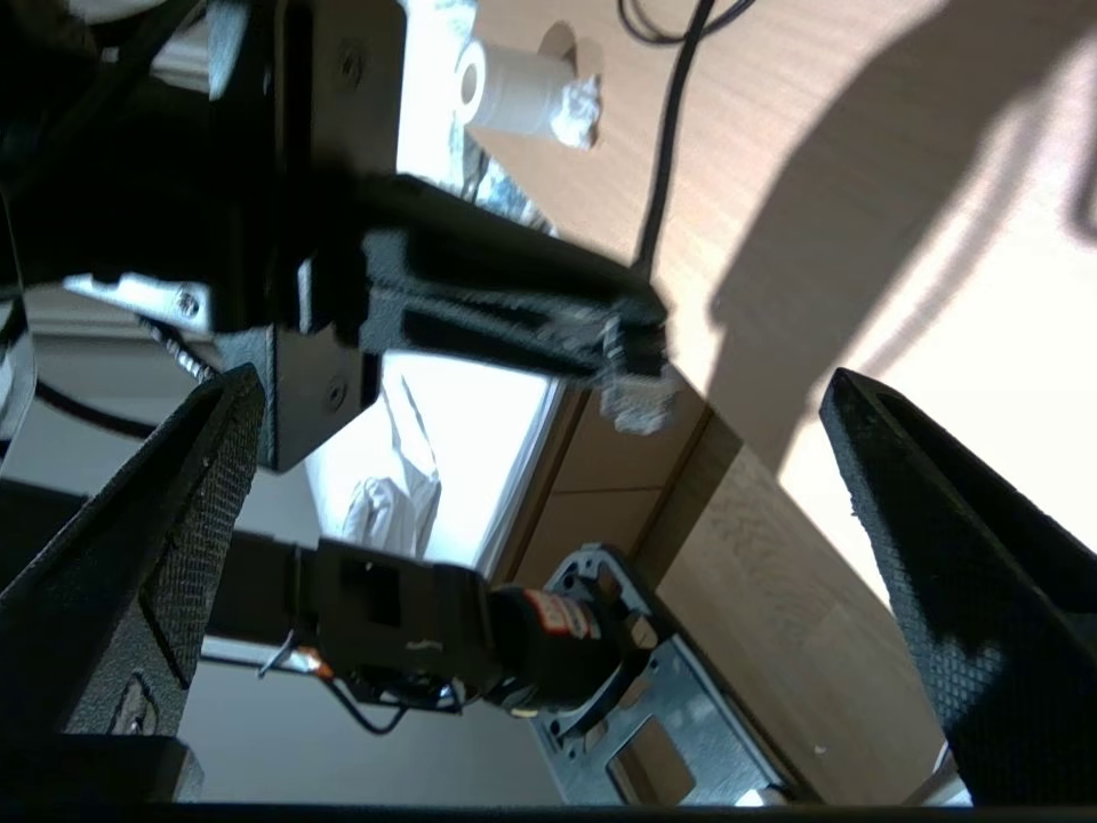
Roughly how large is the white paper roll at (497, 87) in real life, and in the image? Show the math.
Real span ≈ 9.2 cm
Edges: (456, 78), (562, 103)
Span in pixels = √((562 - 456)² + (103 - 78)²) = 109 px
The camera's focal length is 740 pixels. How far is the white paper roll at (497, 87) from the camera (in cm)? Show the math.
Depth = focal length × real span / span in pixels = 740 × 9.2 / 109 = 62.5 cm
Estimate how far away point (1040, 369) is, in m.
0.316
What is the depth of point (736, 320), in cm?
48.0
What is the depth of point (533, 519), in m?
1.456
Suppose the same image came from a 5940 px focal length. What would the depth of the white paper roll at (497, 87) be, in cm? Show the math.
Depth = focal length × real span / span in pixels = 5940 × 9.2 / 109 = 501.4 cm
